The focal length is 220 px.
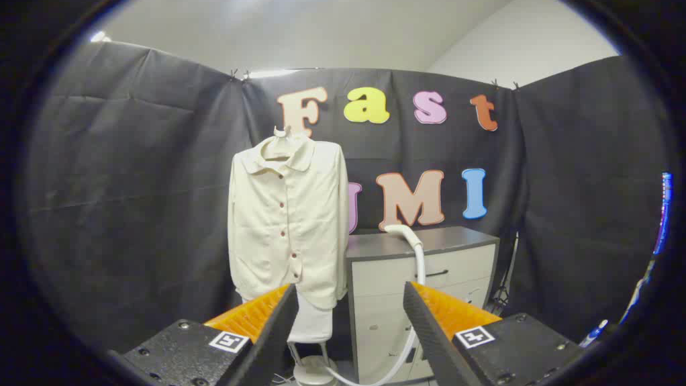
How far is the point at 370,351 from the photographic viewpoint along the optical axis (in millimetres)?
627

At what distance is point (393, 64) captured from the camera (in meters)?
2.250

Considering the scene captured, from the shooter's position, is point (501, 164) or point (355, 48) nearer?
point (501, 164)

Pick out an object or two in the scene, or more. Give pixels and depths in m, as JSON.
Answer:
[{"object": "grey cabinet", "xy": [384, 285], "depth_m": 0.625}]

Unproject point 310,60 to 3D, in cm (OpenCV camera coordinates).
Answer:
(-40.0, -176.6, 210.6)

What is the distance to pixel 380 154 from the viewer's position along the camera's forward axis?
106.5 centimetres

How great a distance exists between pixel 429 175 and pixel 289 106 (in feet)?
2.772

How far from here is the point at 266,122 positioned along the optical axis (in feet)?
3.502

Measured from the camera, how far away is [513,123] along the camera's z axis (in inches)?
40.71

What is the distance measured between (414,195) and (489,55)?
1.702 m

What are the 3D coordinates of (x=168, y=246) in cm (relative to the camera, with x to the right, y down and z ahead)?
(-63.8, 21.5, 58.9)

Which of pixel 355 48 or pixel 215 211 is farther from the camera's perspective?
pixel 355 48

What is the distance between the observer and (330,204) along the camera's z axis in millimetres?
683

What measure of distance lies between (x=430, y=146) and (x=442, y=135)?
10.6 cm

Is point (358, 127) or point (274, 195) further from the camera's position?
point (358, 127)

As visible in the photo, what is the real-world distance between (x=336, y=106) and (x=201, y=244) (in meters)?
0.988

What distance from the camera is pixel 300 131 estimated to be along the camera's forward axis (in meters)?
1.071

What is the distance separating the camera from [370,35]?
1.785 meters
